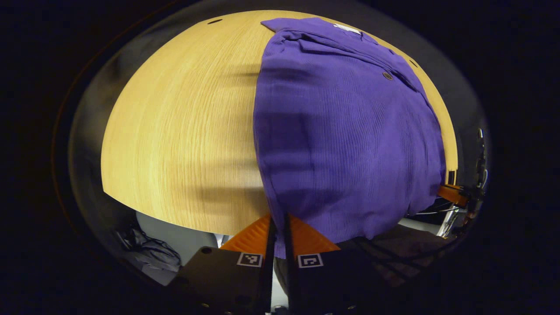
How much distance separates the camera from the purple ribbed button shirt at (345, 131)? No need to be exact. It's roughly 15 cm from the lens.
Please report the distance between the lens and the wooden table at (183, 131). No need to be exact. Depth: 14 cm.
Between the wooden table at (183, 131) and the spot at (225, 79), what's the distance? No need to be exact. roughly 10 cm
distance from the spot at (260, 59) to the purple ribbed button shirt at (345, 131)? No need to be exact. Straight line: 17 cm.
